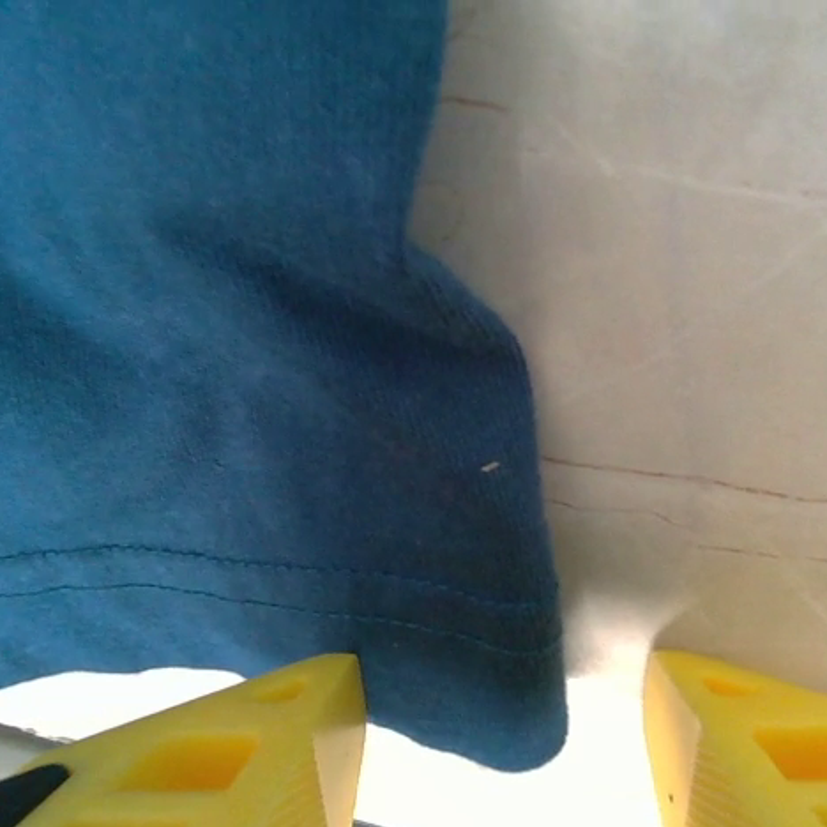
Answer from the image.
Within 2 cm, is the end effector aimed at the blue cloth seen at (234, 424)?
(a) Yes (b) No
(b)
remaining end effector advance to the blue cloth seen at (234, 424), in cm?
0.8 cm.
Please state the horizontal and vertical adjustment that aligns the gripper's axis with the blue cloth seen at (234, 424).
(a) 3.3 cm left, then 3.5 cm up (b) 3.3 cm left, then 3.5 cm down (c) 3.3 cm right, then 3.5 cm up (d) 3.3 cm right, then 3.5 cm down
(a)
